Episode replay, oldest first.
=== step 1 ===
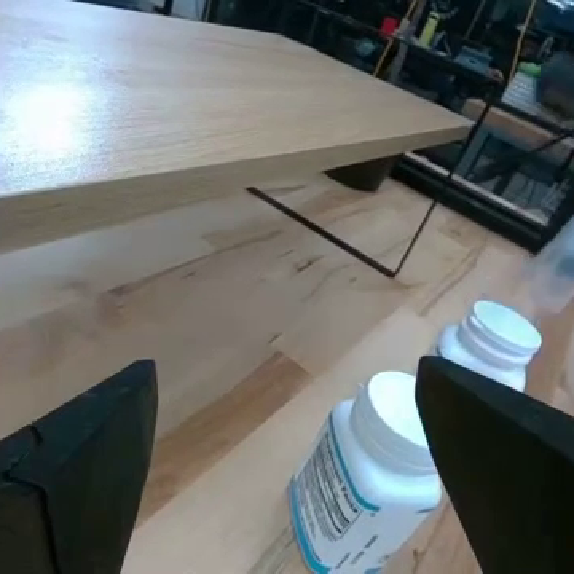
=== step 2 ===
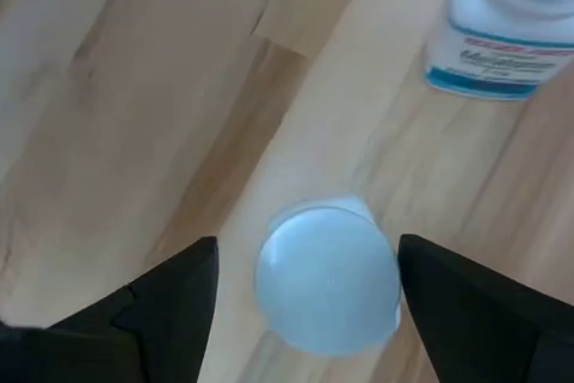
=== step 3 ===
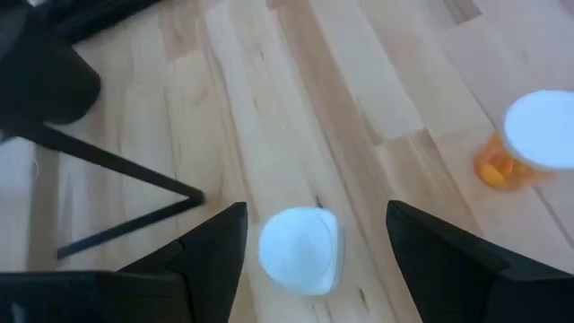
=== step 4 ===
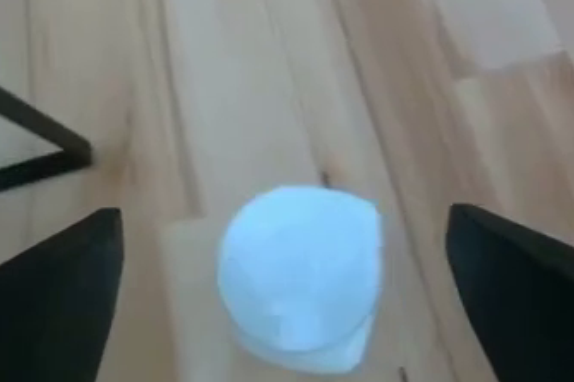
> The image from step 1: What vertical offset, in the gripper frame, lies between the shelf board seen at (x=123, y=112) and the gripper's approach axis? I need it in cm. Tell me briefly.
5.3 cm up relative to the gripper axis.
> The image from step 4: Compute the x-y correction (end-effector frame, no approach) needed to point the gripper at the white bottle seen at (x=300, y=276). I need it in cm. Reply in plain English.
0.5 cm right and 1.8 cm down to line up with the white bottle seen at (x=300, y=276).
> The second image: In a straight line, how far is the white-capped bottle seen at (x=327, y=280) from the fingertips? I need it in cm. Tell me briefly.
roughly 1.1 cm
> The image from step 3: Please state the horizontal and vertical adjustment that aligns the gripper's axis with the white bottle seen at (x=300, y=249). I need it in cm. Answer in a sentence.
Slide 0.5 cm left and 3.3 cm down.
